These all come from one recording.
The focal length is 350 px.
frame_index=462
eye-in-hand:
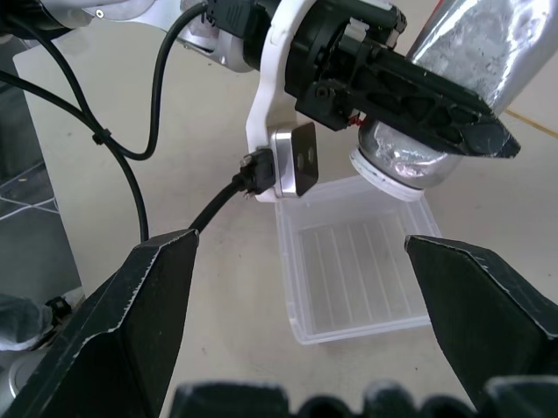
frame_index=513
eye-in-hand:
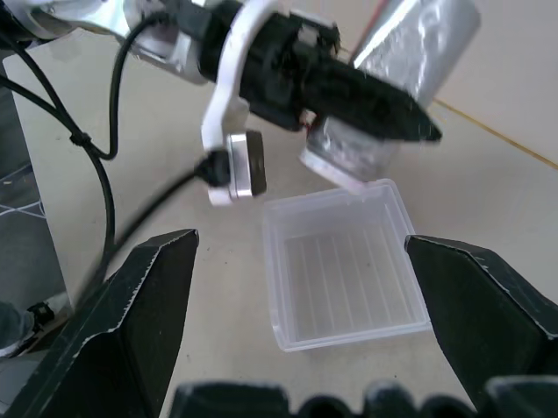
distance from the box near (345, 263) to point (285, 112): 5.5 inches.
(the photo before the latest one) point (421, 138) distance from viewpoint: 5.8 inches.
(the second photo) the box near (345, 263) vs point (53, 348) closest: Point (53, 348).
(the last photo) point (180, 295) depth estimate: 3.4 inches.
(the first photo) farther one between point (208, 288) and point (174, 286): Point (208, 288).
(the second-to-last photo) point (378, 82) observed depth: 5.7 inches.
